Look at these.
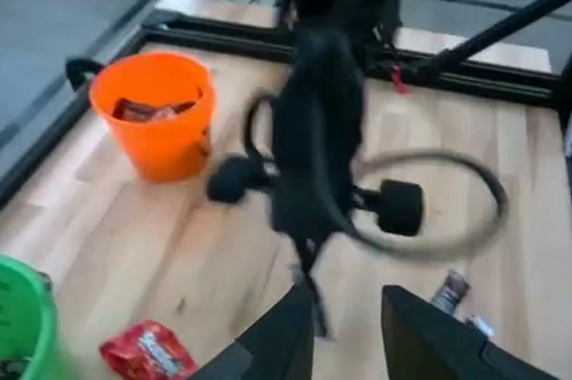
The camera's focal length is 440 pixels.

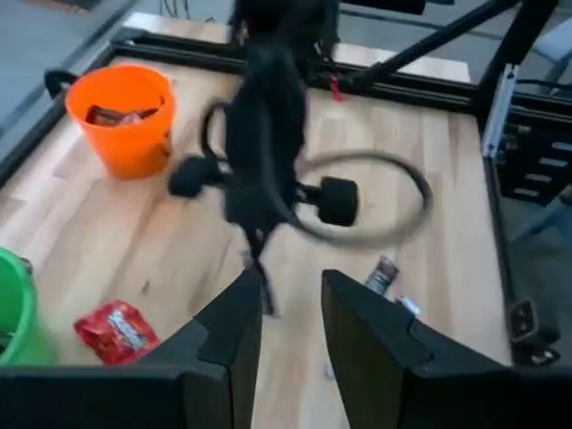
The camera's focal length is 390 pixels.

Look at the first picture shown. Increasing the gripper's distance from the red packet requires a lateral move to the right.
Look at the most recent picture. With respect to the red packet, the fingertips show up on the right side of the frame.
